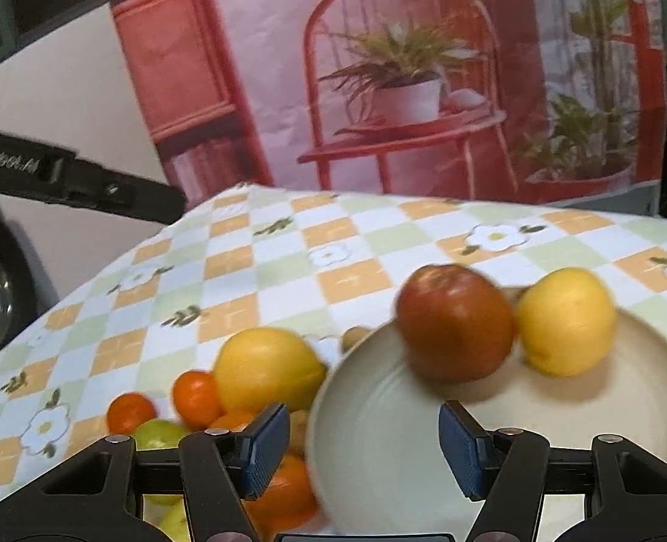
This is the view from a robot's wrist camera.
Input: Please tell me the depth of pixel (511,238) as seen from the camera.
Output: Approx. 14.8 inches.
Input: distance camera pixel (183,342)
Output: Approx. 14.1 inches.
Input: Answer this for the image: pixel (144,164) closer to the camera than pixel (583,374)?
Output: No.
